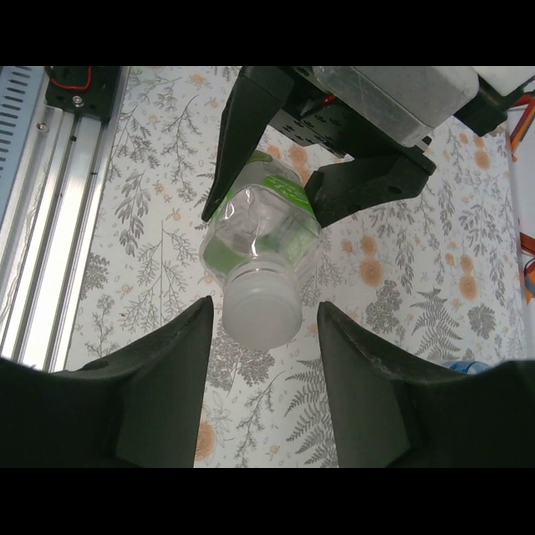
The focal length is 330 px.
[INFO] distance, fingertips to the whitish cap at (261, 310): 1.9 cm
